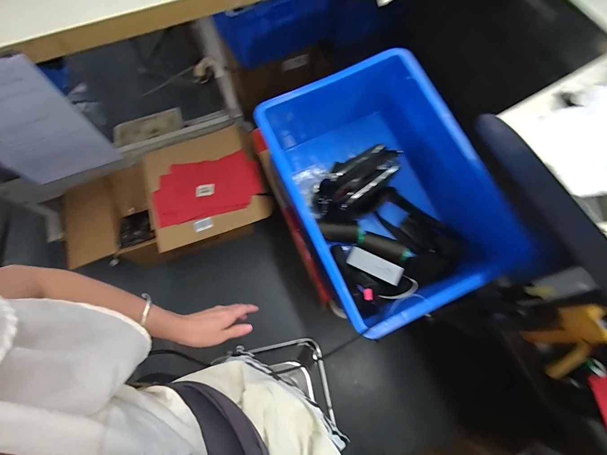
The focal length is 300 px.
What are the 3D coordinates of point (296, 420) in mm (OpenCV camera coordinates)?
(-11, 274, 422)

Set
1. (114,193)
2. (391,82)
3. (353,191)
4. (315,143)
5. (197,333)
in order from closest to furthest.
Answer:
(197,333) < (353,191) < (391,82) < (315,143) < (114,193)

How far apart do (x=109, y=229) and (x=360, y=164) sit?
99.5cm

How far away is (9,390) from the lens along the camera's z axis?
0.17 metres

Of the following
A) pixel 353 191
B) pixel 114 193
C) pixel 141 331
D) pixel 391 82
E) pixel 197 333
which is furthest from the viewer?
pixel 114 193

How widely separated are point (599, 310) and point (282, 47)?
44.46 inches

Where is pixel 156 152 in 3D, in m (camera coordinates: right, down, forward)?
(-0.496, -0.252, 1.002)

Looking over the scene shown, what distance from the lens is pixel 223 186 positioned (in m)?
0.90

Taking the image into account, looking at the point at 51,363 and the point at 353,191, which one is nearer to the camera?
the point at 51,363

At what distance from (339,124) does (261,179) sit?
10.77 inches

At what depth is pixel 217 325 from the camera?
47.2cm

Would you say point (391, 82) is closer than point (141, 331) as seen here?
No

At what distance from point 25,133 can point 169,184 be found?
0.36 metres

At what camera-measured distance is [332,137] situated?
0.83 meters

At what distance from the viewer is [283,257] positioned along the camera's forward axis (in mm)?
1076

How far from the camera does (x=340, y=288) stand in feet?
1.77

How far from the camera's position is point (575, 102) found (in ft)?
1.49

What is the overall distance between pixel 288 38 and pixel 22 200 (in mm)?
1088

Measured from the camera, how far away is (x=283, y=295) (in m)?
1.07

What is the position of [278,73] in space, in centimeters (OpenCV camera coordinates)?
(-9.6, -59.3, 114.1)

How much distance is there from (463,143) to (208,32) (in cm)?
65.4

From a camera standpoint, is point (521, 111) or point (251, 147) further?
point (251, 147)

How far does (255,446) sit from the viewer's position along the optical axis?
36.0cm
